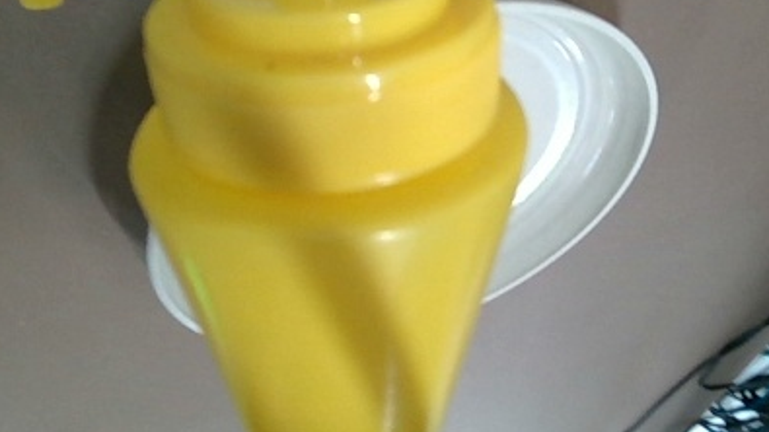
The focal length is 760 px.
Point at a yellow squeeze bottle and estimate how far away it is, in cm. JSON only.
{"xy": [328, 152], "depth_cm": 7.0}
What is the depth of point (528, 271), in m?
0.37
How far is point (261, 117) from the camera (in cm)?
6.8
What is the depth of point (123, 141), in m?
0.24
